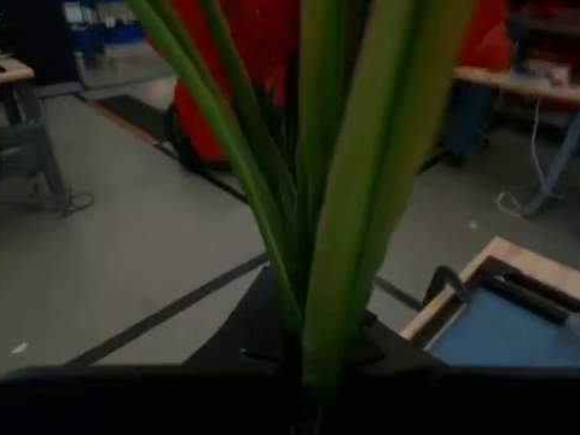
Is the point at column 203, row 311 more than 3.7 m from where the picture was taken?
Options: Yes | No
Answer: No
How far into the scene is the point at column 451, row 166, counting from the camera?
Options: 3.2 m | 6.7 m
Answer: 3.2 m
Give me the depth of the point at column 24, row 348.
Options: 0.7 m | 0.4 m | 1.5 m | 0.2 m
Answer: 1.5 m
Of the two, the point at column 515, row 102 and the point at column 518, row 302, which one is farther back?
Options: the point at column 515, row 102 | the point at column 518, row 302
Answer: the point at column 515, row 102
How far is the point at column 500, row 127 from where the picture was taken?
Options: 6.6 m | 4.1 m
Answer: 4.1 m
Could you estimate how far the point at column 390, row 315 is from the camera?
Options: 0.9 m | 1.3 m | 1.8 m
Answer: 1.8 m
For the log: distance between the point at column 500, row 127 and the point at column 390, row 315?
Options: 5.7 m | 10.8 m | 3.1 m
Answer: 3.1 m
